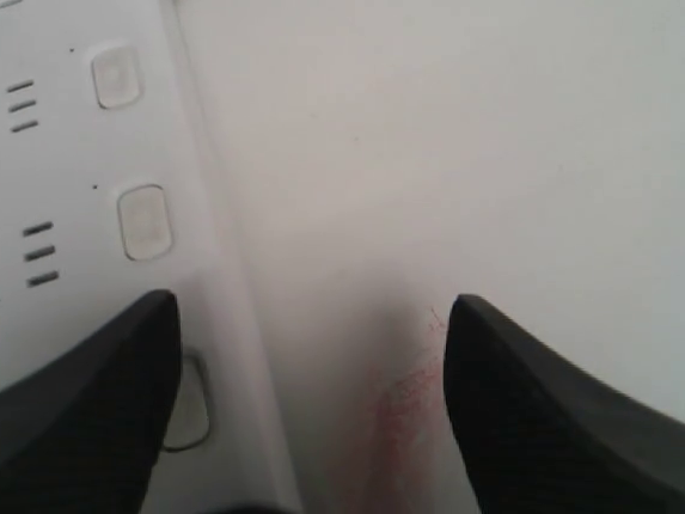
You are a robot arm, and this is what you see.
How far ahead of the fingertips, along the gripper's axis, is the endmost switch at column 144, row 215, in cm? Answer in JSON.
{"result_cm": 3.2}
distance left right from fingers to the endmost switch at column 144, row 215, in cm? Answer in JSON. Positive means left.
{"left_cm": 4.0}
